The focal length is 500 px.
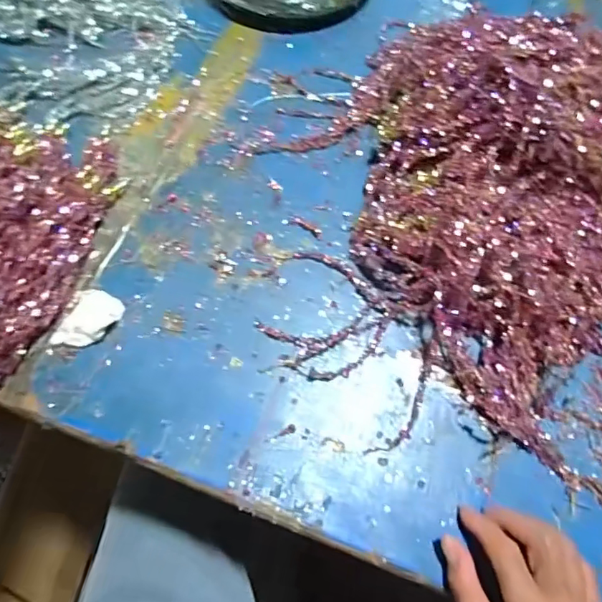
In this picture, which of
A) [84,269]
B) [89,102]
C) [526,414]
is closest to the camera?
[526,414]

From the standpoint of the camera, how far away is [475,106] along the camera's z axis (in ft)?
1.38

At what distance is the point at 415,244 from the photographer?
41.7cm

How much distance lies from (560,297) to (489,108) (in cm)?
16.9

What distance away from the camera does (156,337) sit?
0.43m

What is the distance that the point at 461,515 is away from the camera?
0.37 metres

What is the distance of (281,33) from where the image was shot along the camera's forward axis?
22.38 inches

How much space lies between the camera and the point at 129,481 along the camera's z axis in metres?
0.59

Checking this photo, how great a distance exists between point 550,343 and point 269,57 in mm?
417

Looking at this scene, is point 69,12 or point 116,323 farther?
point 69,12

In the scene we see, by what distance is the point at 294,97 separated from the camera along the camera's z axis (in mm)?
529

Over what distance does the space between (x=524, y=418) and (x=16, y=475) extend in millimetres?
742

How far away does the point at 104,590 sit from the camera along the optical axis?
52.6 centimetres

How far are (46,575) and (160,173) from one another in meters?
0.69

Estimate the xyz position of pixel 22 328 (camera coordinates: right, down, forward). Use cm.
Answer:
(-22.0, 2.1, 40.5)

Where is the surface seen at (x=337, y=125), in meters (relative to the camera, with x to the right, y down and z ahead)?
(0.039, -0.182, 0.510)

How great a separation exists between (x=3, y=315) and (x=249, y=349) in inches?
7.50

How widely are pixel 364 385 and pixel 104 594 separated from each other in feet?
1.15

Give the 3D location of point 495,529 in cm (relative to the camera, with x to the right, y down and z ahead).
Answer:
(13.5, 15.8, 35.4)

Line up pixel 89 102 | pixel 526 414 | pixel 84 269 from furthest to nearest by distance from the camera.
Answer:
pixel 89 102
pixel 84 269
pixel 526 414

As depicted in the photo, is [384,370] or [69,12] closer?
[384,370]

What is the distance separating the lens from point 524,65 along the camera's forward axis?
40.8 centimetres

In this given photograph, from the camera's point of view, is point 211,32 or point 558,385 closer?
point 558,385
